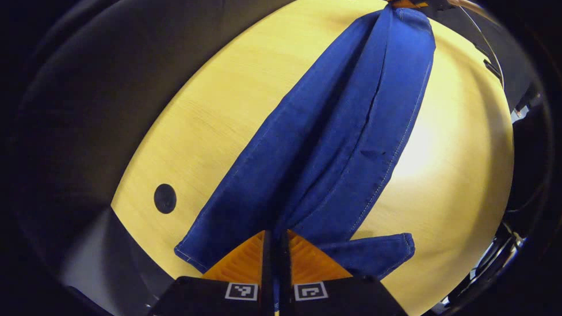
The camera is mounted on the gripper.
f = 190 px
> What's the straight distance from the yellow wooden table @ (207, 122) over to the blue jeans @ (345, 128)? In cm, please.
21.4 cm
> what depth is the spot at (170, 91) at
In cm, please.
27.1 cm
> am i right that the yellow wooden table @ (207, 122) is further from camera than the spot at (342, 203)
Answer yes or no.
yes
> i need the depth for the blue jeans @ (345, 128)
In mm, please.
228 mm
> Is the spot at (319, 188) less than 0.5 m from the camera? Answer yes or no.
yes
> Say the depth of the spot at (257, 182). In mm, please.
226 mm
